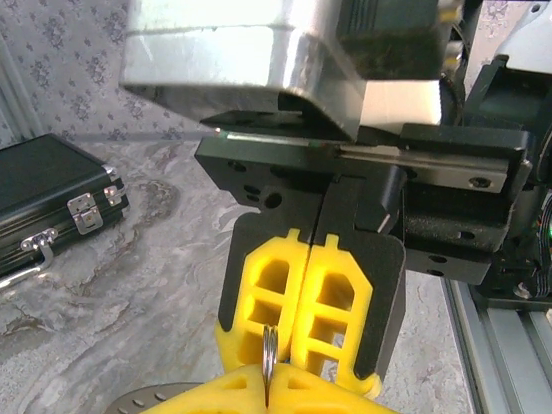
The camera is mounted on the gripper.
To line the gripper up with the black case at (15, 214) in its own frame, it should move 23 cm to the left and 6 cm down.
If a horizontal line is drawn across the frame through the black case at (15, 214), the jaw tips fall below it.
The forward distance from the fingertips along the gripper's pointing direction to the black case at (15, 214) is 27 cm.
